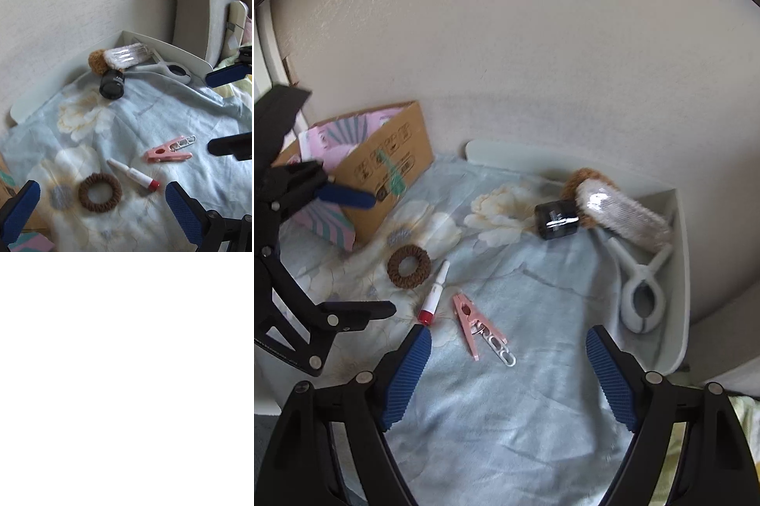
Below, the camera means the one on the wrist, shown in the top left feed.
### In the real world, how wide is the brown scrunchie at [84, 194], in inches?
2 in or so.

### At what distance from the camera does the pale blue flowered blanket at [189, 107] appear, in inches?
That's 9 in.

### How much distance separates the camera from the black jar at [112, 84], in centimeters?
Somewhere near 22 cm.

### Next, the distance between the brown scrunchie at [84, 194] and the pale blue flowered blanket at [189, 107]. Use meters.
That's roughly 0.21 m.

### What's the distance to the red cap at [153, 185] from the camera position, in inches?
That's 7 in.

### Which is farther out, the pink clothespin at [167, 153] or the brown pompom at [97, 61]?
The brown pompom lies farther out.

